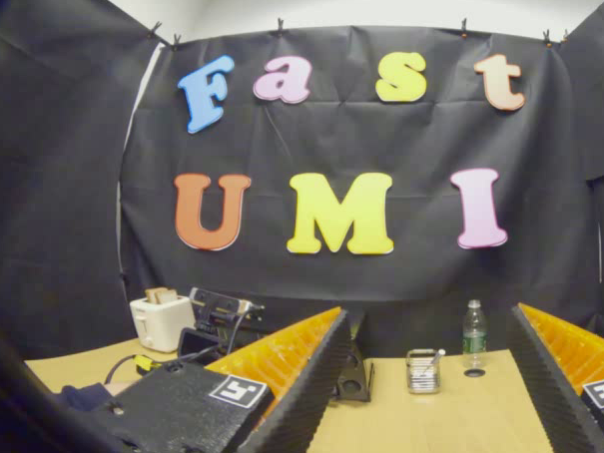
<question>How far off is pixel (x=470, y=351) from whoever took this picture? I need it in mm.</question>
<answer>708</answer>
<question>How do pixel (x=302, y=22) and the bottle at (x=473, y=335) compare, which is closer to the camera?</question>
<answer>bottle at (x=473, y=335)</answer>
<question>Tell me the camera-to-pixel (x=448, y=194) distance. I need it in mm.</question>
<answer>968</answer>
